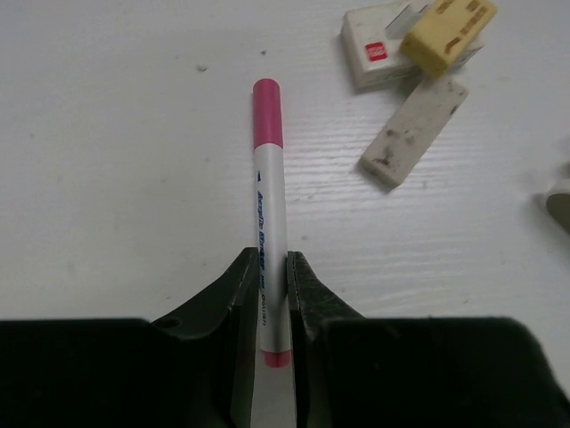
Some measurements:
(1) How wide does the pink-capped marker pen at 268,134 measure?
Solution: 12 millimeters
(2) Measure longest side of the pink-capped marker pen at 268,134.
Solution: 122 millimeters
